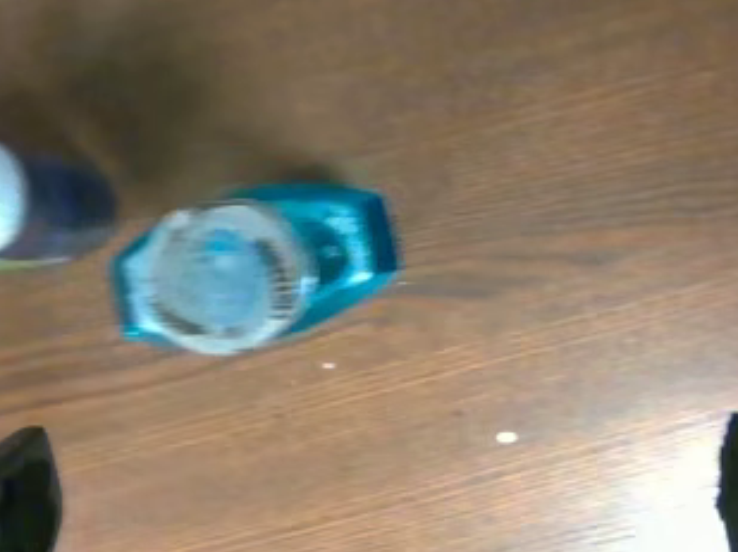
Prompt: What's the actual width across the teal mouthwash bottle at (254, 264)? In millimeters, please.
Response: That'd be about 30 millimeters.

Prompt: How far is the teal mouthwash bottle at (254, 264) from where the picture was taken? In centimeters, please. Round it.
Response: Its depth is about 15 centimeters.

